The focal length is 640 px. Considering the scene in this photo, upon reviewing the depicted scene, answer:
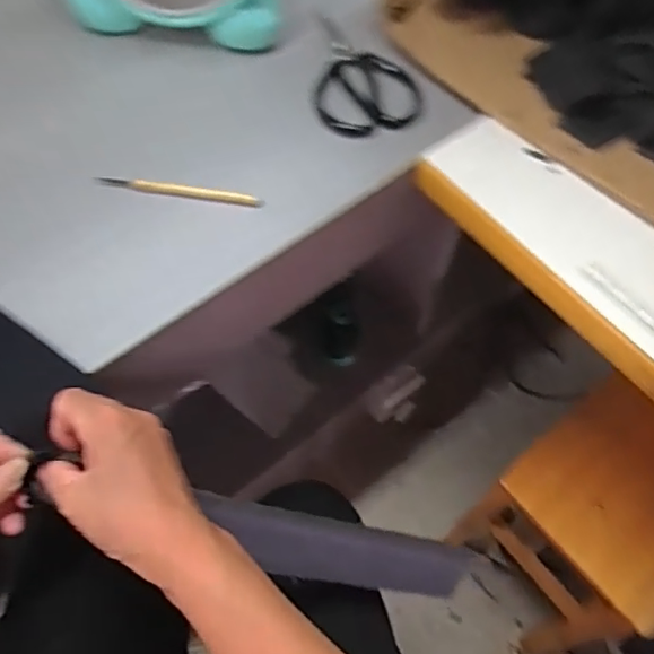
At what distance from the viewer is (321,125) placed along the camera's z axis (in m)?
0.64

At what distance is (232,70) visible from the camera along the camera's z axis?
0.67 meters

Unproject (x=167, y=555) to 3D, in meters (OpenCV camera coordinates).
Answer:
(-0.085, 0.122, 0.345)

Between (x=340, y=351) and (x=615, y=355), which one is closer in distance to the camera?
(x=615, y=355)

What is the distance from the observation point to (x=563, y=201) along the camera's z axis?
23.22 inches

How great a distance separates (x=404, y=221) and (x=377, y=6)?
223 millimetres

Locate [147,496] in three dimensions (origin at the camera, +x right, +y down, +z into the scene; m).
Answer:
(-0.099, 0.094, 0.356)

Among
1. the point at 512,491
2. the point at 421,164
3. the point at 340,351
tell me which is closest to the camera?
the point at 421,164

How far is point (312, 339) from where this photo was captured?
104.9cm

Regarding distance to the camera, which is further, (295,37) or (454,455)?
(454,455)

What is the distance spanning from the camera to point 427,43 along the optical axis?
0.67 meters

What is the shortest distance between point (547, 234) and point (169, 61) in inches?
16.49

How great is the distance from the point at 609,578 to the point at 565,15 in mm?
610

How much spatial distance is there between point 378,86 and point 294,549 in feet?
1.48

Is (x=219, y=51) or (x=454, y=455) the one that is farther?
(x=454, y=455)

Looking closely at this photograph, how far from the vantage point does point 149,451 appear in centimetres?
37.5

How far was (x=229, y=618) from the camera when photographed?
33.2 centimetres

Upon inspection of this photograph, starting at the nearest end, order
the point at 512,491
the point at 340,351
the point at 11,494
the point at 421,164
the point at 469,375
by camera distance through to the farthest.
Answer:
the point at 11,494
the point at 421,164
the point at 512,491
the point at 340,351
the point at 469,375

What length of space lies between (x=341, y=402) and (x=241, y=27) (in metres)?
0.57

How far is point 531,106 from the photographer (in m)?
0.61

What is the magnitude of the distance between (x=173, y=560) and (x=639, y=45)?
0.55 metres

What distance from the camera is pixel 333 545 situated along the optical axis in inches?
19.26

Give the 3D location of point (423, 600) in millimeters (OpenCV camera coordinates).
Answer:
(162, 460, 1086)
